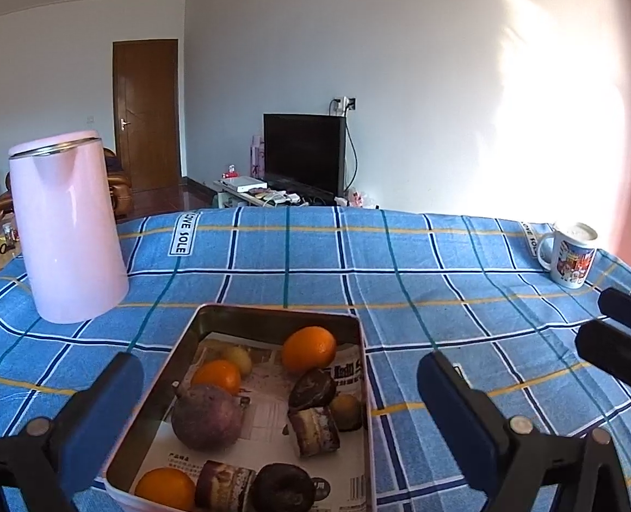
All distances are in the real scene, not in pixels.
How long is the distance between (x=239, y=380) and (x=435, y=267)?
350mm

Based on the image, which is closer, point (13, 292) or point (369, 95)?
point (13, 292)

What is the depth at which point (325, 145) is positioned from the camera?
1.74 metres

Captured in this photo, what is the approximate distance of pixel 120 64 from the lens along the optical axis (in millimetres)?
3110

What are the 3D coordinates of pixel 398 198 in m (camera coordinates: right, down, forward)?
(0.430, -0.294, 1.651)

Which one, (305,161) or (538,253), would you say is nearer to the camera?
(538,253)

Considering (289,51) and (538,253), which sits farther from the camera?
(289,51)

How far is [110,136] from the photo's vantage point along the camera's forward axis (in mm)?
3362

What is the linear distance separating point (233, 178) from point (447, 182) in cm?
164.3

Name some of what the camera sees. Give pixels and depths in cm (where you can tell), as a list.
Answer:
- tall pink kettle (67,225): 28.3 cm
- purple round fruit (206,417): 18.6 cm
- printed mug (568,255)

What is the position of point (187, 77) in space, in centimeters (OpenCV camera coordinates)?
(-160.2, -234.5, 364.3)

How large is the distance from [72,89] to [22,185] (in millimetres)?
4075

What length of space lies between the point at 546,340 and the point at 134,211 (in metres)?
3.72

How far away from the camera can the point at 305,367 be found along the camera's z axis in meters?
0.26

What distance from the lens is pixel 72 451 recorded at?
0.167 ft

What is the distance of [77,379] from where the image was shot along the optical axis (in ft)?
0.76

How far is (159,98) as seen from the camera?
3.64 meters

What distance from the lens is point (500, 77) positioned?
41.15 inches
